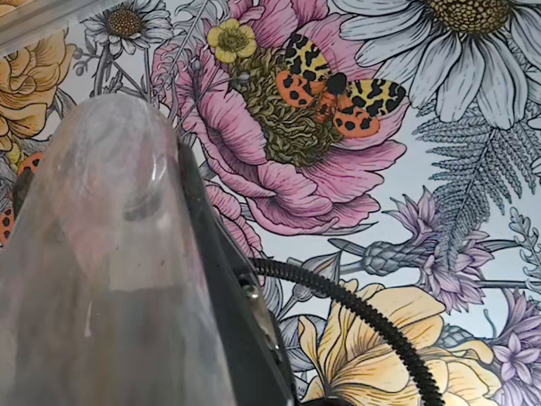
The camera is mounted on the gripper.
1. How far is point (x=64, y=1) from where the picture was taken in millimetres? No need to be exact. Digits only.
685
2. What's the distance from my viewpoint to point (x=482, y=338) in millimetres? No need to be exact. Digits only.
780
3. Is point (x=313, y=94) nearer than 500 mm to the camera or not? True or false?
False.
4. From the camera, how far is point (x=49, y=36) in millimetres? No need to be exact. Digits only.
698
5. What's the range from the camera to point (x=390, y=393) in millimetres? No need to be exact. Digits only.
763
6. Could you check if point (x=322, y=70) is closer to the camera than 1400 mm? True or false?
True.
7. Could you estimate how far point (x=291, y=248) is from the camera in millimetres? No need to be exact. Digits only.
748
